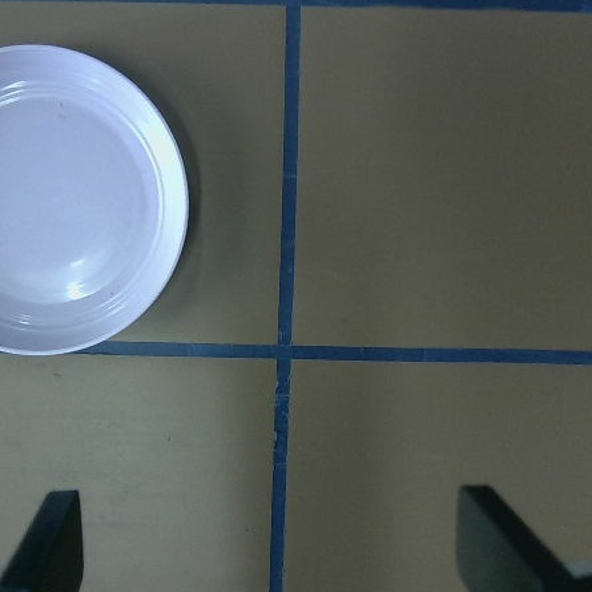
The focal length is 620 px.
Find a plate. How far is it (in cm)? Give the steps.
Pixel: (33, 198)
Endpoints: (35, 45), (35, 354)
Span in the image = 354 − 45 = 309 px
Physical span ≈ 19.9 cm
Distance = focal length × physical span ÷ span in the image = 620 × 19.9 ÷ 309 = 39.9 cm
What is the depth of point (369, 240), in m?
0.425
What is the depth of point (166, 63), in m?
0.415
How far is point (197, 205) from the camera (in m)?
0.423
